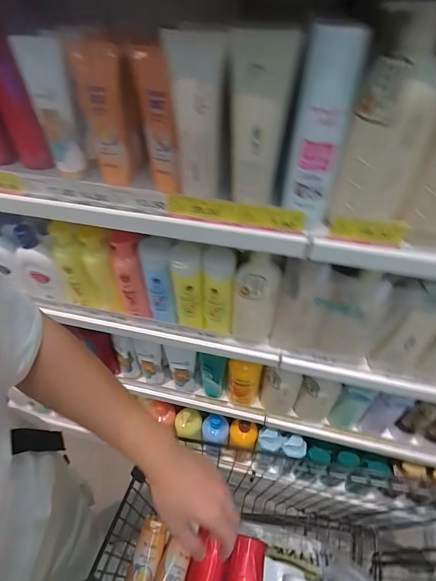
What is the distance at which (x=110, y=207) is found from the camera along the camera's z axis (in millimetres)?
499

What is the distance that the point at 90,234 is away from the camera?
0.587 metres

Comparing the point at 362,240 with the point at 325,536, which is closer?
the point at 362,240

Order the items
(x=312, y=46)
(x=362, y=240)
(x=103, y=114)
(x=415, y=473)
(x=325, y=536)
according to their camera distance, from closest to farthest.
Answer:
(x=312, y=46)
(x=362, y=240)
(x=103, y=114)
(x=325, y=536)
(x=415, y=473)

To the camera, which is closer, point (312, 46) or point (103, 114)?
point (312, 46)

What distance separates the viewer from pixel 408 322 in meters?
0.540

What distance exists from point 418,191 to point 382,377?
38.7cm

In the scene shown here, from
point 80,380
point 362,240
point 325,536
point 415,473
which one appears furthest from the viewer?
point 415,473

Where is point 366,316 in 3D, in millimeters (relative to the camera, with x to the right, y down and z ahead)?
(245, 42, 535)

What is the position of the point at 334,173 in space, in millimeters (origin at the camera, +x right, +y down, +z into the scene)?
(143, -143, 399)

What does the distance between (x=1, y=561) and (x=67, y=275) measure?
1.498 ft

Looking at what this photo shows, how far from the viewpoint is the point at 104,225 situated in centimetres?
51.4

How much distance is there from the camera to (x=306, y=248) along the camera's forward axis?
1.486ft

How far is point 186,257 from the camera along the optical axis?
558 millimetres

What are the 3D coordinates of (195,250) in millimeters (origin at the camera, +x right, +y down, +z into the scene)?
(-39, -70, 573)

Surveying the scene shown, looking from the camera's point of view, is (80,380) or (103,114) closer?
(80,380)

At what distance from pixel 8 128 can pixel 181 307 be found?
1.403 ft

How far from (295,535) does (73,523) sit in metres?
0.486

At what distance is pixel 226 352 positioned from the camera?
0.690m

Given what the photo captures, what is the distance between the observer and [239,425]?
3.270 ft

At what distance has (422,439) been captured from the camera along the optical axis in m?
0.815

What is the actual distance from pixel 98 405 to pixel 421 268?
44.9cm

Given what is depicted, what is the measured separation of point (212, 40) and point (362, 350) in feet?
1.773
